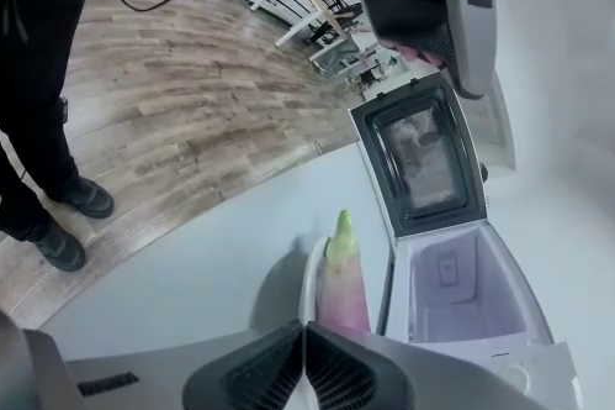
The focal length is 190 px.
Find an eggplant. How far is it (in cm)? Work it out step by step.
Position in the image: (342, 280)
Opposite edges: (318, 271), (361, 271)
Span in the image = 361 - 318 = 43 px
Real span ~ 3.2 cm
Distance = focal length * real span / span in the image = 190 * 3.2 / 43 = 14.1 cm
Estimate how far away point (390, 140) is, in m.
0.41
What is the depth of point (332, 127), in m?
2.71
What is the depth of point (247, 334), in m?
0.11
